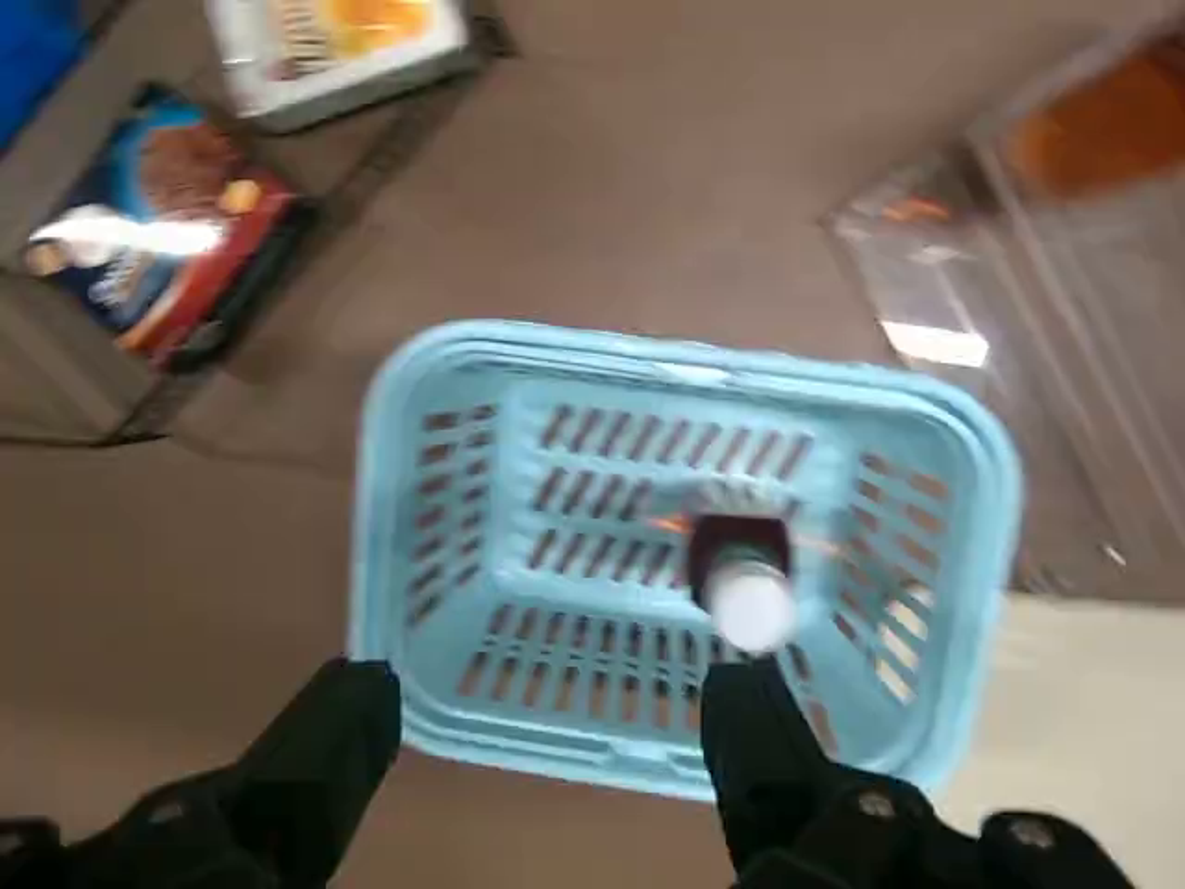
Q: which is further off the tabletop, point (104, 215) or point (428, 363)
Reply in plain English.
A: Point (428, 363) is higher.
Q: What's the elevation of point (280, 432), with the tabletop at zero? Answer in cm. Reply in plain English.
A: It's 0.0cm up.
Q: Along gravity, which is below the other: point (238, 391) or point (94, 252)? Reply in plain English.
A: Point (238, 391) is lower.
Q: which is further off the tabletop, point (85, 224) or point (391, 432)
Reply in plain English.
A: Point (391, 432) is higher.
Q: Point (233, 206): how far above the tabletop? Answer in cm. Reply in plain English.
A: Its height is 6.1cm.
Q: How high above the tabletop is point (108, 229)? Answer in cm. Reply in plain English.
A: It's 5.9cm up.
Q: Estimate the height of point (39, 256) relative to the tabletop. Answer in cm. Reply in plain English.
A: Its height is 5.8cm.
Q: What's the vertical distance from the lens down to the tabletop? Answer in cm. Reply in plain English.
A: The camera is at 52.6cm.
